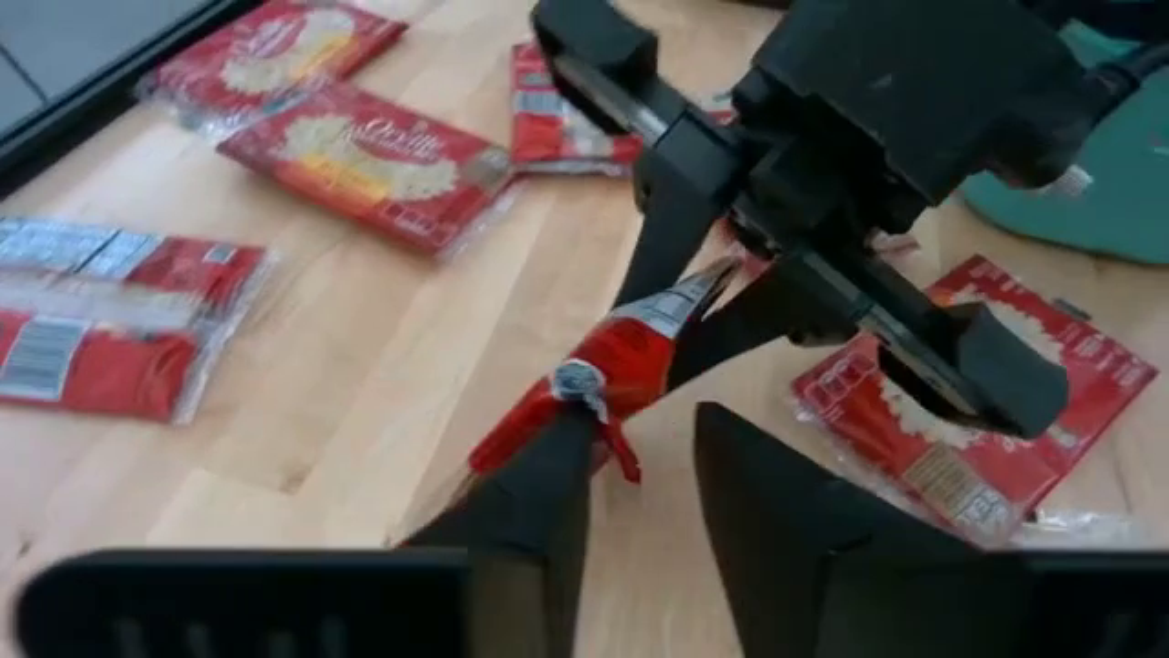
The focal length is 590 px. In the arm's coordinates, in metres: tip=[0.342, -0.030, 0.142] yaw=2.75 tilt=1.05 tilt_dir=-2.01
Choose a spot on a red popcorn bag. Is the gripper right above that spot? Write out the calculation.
Red popcorn bag: at (408, 174)
Spot straight below the gripper: (585, 635)
Gap right in the image ≈ -0.107 m
Gap up in the image ≈ 0.240 m
Image right, in the arm's axes = (cos(yaw), sin(yaw)) = (cos(2.75), sin(2.75)) = (-0.924, 0.382)
Image up, in the arm's axes = (-sin(yaw), cos(yaw)) = (-0.382, -0.924)
Move = gap right · image right + gap up · image up = -0.107 · (-0.924, 0.382) + 0.240 · (-0.382, -0.924) = (0.007, -0.263) m
Target = tip + move = (0.342, -0.030) + (0.007, -0.263) = (0.349, -0.293) m
Distance to move = √(0.007² + (-0.263)²) = 0.263 m
Lined up (within 0.02 m)? 0.263 ≥ 0.02, so no
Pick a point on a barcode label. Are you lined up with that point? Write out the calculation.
Barcode label: at (33, 371)
Spot straight below the gripper: (585, 635)
Gap right in the image ≈ -0.244 m
Gap up in the image ≈ 0.097 m
Image right, in the arm's axes = (cos(yaw), sin(yaw)) = (cos(2.75), sin(2.75)) = (-0.924, 0.382)
Image up, in the arm's axes = (-sin(yaw), cos(yaw)) = (-0.382, -0.924)
Move = gap right · image right + gap up · image up = -0.244 · (-0.924, 0.382) + 0.097 · (-0.382, -0.924) = (0.188, -0.183) m
Target = tip + move = (0.342, -0.030) + (0.188, -0.183) = (0.530, -0.213) m
Distance to move = √(0.188² + (-0.183)²) = 0.262 m
Lined up (within 0.02 m)? 0.262 ≥ 0.02, so no
